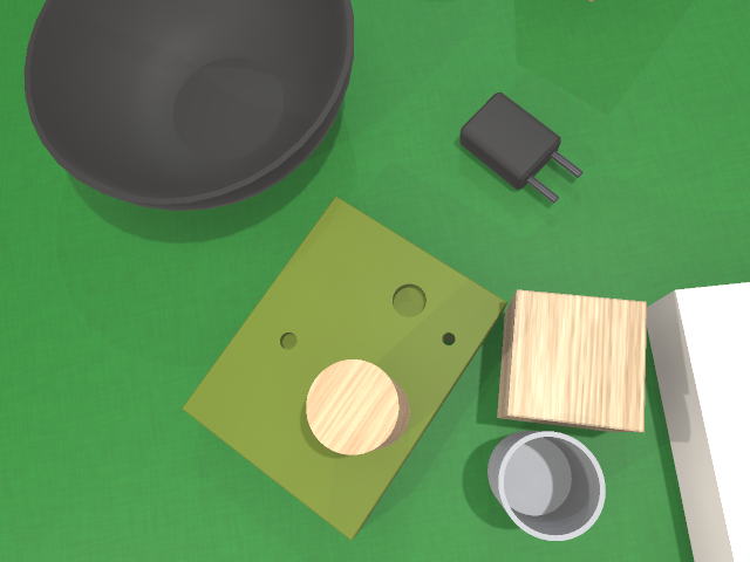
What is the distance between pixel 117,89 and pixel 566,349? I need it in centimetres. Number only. 28.7
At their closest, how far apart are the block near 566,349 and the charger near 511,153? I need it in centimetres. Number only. 5.9
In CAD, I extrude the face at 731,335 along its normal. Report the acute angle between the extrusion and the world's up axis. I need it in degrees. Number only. 0
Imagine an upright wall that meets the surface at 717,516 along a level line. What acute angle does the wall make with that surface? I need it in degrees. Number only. 0
